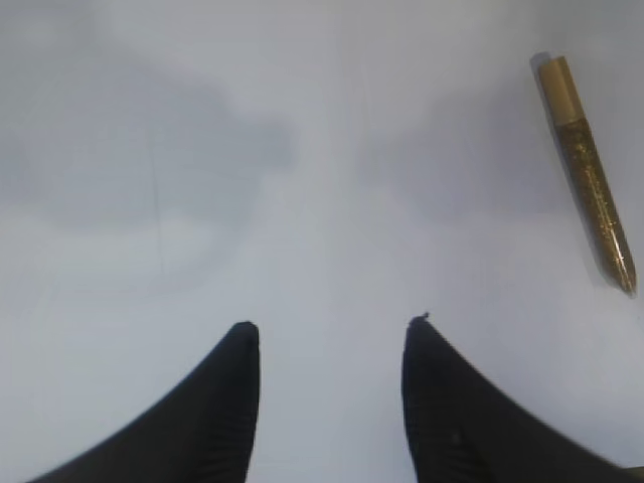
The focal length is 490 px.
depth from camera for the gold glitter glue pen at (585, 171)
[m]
0.246 m
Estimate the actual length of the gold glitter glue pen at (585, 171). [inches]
4.8 in
